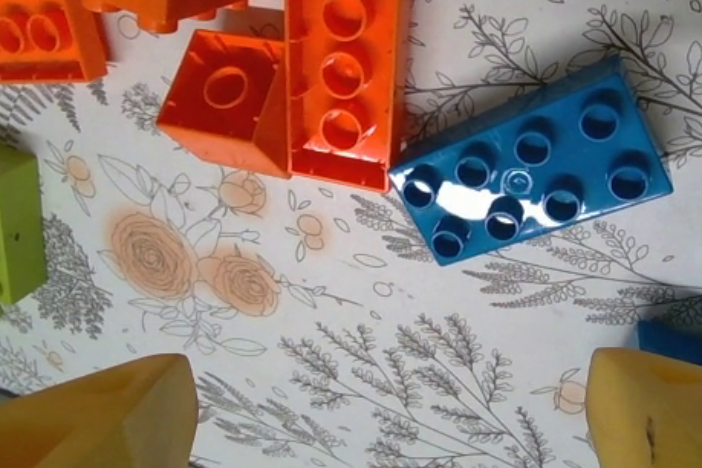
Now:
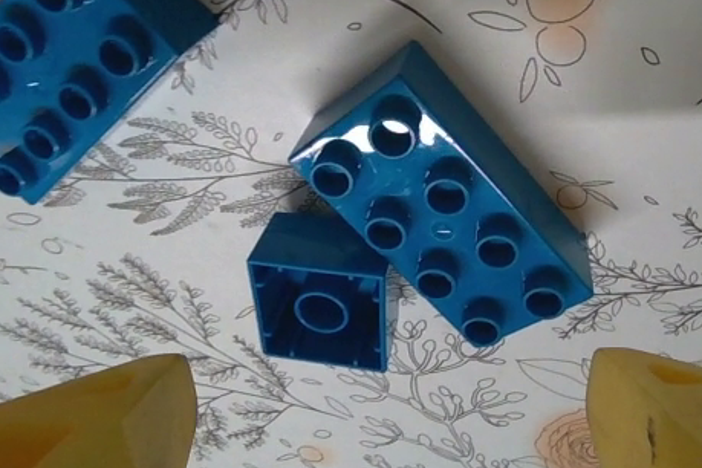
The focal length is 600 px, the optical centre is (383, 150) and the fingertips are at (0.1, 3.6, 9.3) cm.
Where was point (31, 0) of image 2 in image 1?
[572, 123]
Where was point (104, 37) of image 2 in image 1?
[623, 166]
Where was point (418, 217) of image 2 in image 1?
out of view
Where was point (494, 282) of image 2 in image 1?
out of view
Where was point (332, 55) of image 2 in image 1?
out of view
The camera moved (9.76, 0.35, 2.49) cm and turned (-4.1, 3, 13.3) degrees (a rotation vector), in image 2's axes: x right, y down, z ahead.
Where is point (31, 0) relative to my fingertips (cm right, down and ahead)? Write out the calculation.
Match in image 1: (572, 123)
Lens distortion: small
Corrected for the turn = (572, 123) rotated by (4.1, -3, -13.3) degrees = (524, 42)
Parallax in x = 524 - 31 = 493 px
Pixels from centre = 524 - 383 = 141 px
Depth = (focal length * move right - pixels from centre * move ahead) / parallax = (600 * 9.76 - 141 * 2.49) / 493 = (5856 - 351.09) / 493 = 5504.91 / 493 = 11.2 cm
Right of the camera = (x - centre x) * depth / focal length = (31 - 383) * 11.2 / 600 = -6.6 cm
Down from the camera = (y - centre y) * depth / focal length = (0 - 150) * 11.2 / 600 = -2.8 cm
From the fingertips = (right, down, depth) - fingertips = (-6.6, -2.8, 11.2) - (0.1, 3.6, 9.3) = (-6.7, -6.4, 1.9) cm
If I closed now, would that point be between the fingertips? no
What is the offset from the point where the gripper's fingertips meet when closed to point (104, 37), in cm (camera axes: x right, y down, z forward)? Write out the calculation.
Match in image 1: (623, 166)
Lens distortion: small
Corrected for the turn = (623, 166) rotated by (4.1, -3, -13.3) degrees = (581, 72)
Parallax in x = 581 - 104 = 477 px
Pixels from centre = 581 - 383 = 198 px
Depth = (focal length * move right - pixels from centre * move ahead) / parallax = (600 * 9.76 - 198 * 2.49) / 477 = (5856 - 493.02) / 477 = 5362.98 / 477 = 11.2 cm
Right of the camera = (x - centre x) * depth / focal length = (104 - 383) * 11.2 / 600 = -5.2 cm
Down from the camera = (y - centre y) * depth / focal length = (37 - 150) * 11.2 / 600 = -2.1 cm
From the fingertips = (right, down, depth) - fingertips = (-5.2, -2.1, 11.2) - (0.1, 3.6, 9.3) = (-5.3, -5.7, 1.9) cm
If I closed now, would that point be between the fingertips? no
